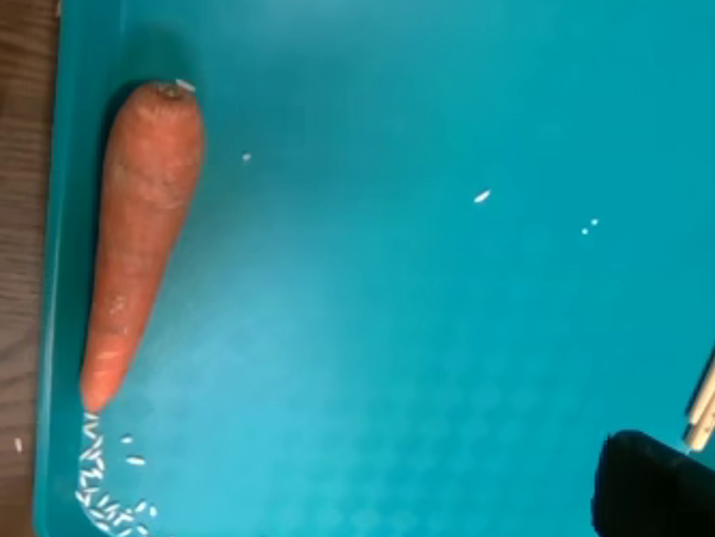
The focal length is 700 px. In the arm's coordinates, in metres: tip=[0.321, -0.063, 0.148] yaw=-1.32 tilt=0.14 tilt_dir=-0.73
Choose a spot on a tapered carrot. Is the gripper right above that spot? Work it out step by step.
Tapered carrot: pixel (157, 144)
Going straight down, the gripper lands at: (210, 143)
Gap right in the picture ≈ -0.017 m
Gap up in the picture ≈ 0.007 m
Picture right, in the arm's axes = (cos(yaw), sin(yaw)) = (cos(-1.32), sin(-1.32)) = (0.248, -0.969)
Picture up, in the arm's axes = (-sin(yaw), cos(yaw)) = (0.969, 0.248)
Move = gap right * picture right + gap up * picture up = -0.017 * (0.248, -0.969) + 0.007 * (0.969, 0.248) = (0.003, 0.018) m
Target = tip + move = (0.321, -0.063) + (0.003, 0.018) = (0.324, -0.045) m
Length of the move = sqrt(0.003^2 + 0.018^2) = 0.018 m
Lined up (within 0.02 m)? 0.018 < 0.02, so yes
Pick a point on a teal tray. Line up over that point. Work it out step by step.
Teal tray: pixel (509, 24)
Going straight down, the gripper lands at: (210, 143)
Gap right in the picture ≈ 0.099 m
Gap up in the picture ≈ 0.039 m
Picture right, in the arm's axes = (cos(yaw), sin(yaw)) = (cos(-1.32), sin(-1.32)) = (0.248, -0.969)
Picture up, in the arm's axes = (-sin(yaw), cos(yaw)) = (0.969, 0.248)
Move = gap right * picture right + gap up * picture up = 0.099 * (0.248, -0.969) + 0.039 * (0.969, 0.248) = (0.062, -0.086) m
Target = tip + move = (0.321, -0.063) + (0.062, -0.086) = (0.383, -0.149) m
Length of the move = sqrt(0.062^2 + (-0.086)^2) = 0.106 m
Lined up before moving (within 0.02 m)? 0.106 >= 0.02, so no
